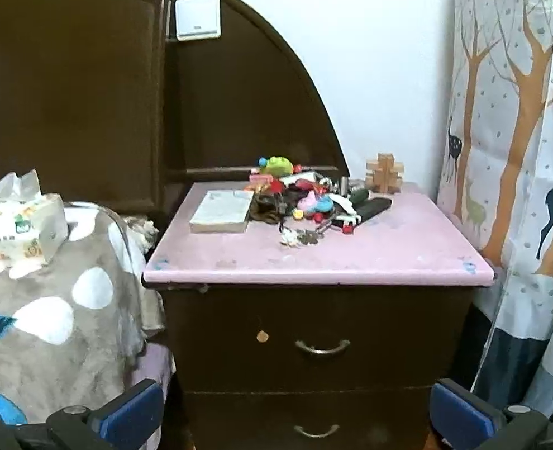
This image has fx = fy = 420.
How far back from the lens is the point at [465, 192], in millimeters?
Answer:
611 mm.
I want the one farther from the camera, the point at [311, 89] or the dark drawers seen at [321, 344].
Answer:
The point at [311, 89].
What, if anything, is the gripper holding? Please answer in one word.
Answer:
Nothing
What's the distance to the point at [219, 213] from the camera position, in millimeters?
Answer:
652 mm.
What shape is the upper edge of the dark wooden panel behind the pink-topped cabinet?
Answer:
The upper edge is curved, sloping down to the right like an arc.
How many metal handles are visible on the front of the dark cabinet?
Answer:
Two metal handles are visible on the front of the cabinet.
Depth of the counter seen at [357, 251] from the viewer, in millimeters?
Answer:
566 mm.
